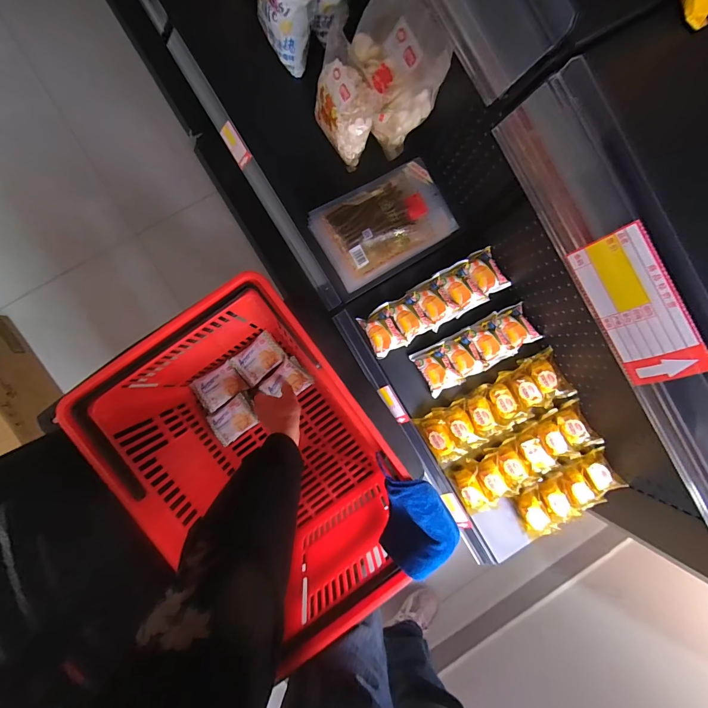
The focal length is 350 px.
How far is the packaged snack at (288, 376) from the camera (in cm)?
66.7
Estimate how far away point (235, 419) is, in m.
0.663
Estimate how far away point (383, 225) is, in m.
0.690
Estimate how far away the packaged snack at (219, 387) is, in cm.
66.5
